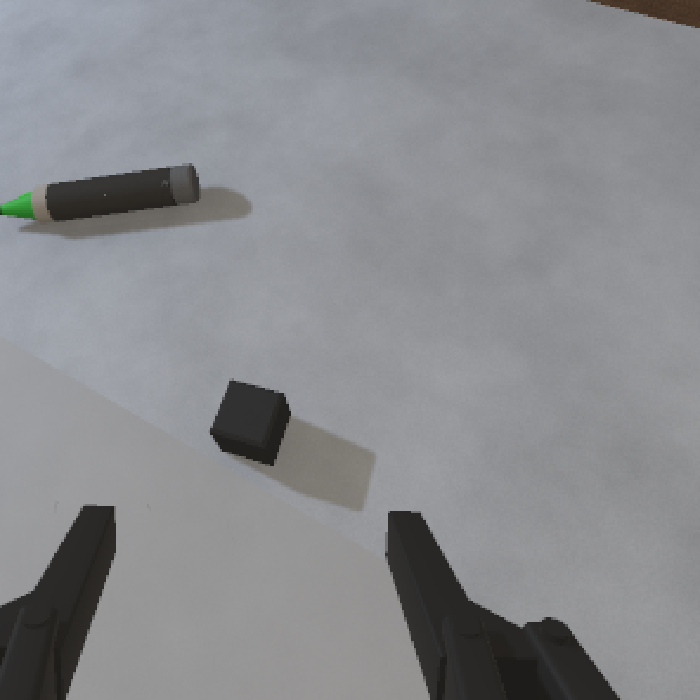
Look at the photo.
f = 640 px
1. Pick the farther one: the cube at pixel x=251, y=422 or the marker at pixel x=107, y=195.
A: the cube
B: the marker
B
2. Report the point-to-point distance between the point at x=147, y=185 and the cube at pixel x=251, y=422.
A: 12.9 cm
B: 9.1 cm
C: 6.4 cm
A
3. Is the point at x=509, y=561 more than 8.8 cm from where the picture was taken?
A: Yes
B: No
A
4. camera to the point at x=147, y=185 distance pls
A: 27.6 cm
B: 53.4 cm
A
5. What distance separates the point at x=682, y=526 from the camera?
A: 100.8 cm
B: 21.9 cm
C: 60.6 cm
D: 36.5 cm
B
